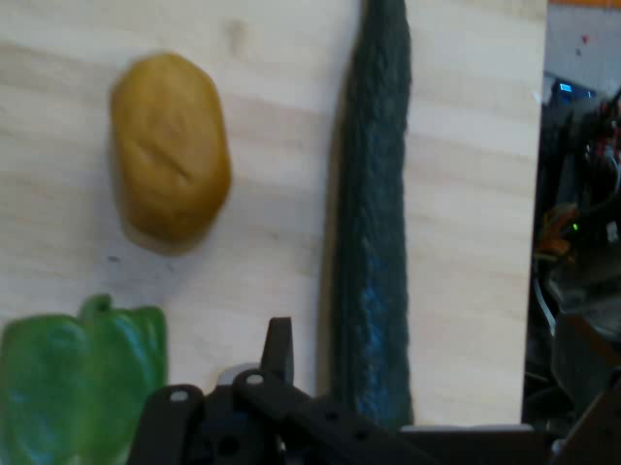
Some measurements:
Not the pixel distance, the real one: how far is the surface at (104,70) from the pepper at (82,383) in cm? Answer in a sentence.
The pepper at (82,383) lies at a distance from the surface at (104,70) of about 17.6 centimeters.

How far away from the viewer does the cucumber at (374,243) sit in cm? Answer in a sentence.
From the viewpoint of this photo, the cucumber at (374,243) is 28.5 centimeters away.

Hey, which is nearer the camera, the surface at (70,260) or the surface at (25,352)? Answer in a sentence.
Measured from the camera, the closer of the surface at (70,260) and the surface at (25,352) is the surface at (25,352).

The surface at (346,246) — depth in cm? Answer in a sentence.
By my estimate, the surface at (346,246) is 28.9 centimeters from the camera.

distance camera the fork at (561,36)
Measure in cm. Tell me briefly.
The camera can't see the fork from here.

